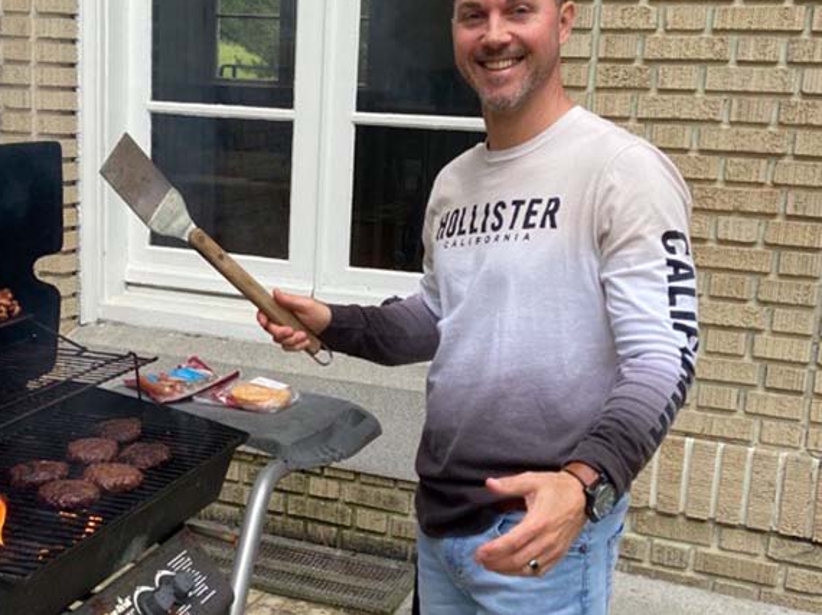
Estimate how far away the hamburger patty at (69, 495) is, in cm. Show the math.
Opposite edges: (37, 493), (100, 493)
True span ≈ 11.9 cm
Span in the image = 100 − 37 = 63 px
Focal length ≈ 1230 px
Depth = focal length × true span ÷ span in the image = 1230 × 11.9 ÷ 63 = 232.3 cm
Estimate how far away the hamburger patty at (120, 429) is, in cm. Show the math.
Opposite edges: (97, 431), (142, 428)
True span ≈ 9.8 cm
Span in the image = √((142 − 97)² + (431 − 428)²) = 45 px
Depth = focal length × true span ÷ span in the image = 1230 × 9.8 ÷ 45 = 267.9 cm
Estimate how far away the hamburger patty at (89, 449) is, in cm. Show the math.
Opposite edges: (66, 453), (118, 447)
True span ≈ 10.7 cm
Span in the image = √((118 − 66)² + (453 − 447)²) = 52 px
Depth = focal length × true span ÷ span in the image = 1230 × 10.7 ÷ 52 = 253.1 cm
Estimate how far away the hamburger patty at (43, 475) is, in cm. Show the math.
Opposite edges: (10, 474), (69, 471)
True span ≈ 11.8 cm
Span in the image = √((69 − 10)² + (474 − 471)²) = 59 px
Depth = focal length × true span ÷ span in the image = 1230 × 11.8 ÷ 59 = 246.0 cm
